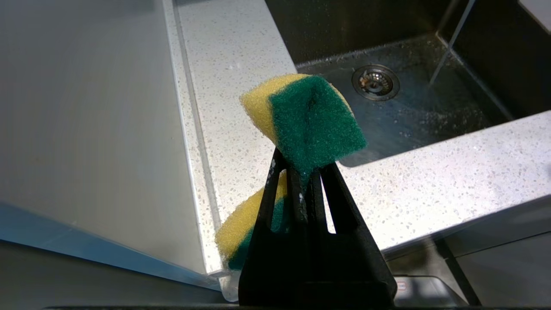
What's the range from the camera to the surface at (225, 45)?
Depth: 41.7 centimeters.
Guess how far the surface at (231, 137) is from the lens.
Close to 36.1 centimeters.
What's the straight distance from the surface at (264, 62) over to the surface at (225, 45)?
Just about 6.8 centimeters.
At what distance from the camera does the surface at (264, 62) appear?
I'd say 40.1 centimeters.
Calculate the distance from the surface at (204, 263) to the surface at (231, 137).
Straight line: 15.8 centimeters.
